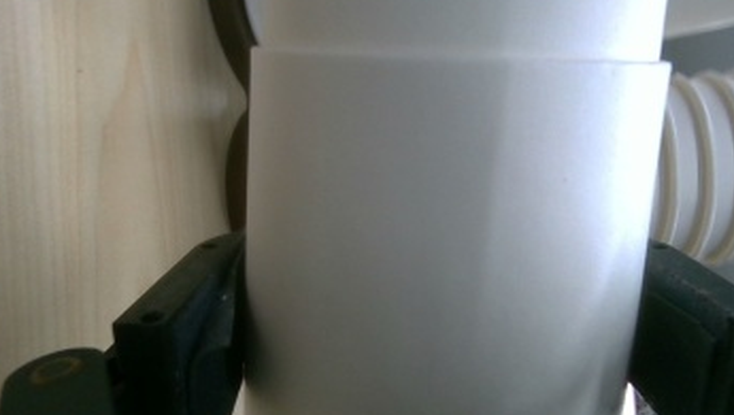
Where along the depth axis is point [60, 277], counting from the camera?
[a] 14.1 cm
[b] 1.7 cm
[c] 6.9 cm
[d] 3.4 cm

[a]

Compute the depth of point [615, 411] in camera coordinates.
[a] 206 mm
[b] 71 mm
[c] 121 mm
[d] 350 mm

[b]

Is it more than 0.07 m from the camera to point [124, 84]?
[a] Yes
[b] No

[a]

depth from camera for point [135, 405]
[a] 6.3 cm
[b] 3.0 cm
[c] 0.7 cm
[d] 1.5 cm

[a]

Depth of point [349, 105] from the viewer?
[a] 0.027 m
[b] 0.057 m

[b]

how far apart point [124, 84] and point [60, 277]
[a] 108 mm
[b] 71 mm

[b]

